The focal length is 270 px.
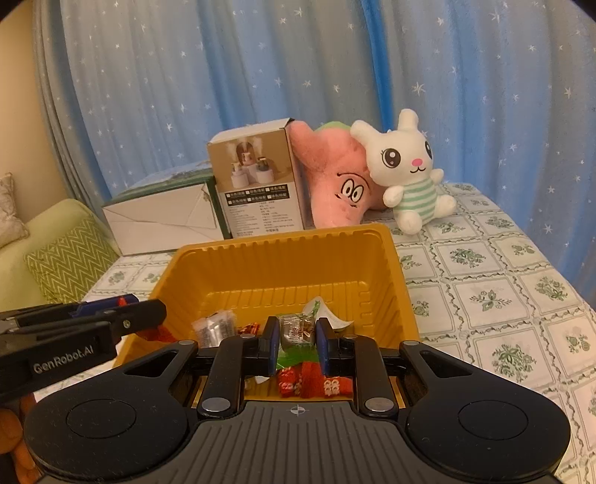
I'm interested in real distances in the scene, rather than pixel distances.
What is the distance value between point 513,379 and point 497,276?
15.1cm

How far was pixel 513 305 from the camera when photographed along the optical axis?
0.825 ft

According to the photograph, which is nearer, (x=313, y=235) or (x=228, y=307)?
(x=313, y=235)

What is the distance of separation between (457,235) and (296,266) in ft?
0.85

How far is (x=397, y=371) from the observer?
0.275 ft

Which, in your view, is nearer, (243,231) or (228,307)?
(228,307)

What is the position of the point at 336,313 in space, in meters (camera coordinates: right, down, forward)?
(0.044, 0.063, 0.306)

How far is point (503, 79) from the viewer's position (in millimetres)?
404

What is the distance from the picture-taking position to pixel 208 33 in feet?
1.90

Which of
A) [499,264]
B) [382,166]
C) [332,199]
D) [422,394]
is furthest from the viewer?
[332,199]

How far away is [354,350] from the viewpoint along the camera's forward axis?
8.8 cm

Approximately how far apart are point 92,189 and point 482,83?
1.57m

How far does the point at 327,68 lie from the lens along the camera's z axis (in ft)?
1.62

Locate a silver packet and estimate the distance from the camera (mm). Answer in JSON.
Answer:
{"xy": [215, 327], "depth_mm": 269}

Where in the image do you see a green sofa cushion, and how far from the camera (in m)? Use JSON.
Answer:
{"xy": [67, 261], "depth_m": 0.863}

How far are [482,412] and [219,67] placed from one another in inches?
34.70

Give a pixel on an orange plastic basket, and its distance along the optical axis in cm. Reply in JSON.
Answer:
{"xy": [282, 268], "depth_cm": 34.3}

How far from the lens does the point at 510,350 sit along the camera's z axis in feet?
0.69

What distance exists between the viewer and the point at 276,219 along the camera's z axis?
0.47 meters

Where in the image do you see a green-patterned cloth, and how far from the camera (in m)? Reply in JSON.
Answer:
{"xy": [484, 290], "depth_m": 0.283}

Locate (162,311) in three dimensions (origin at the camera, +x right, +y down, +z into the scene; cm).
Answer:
(-8.6, 3.4, 16.3)
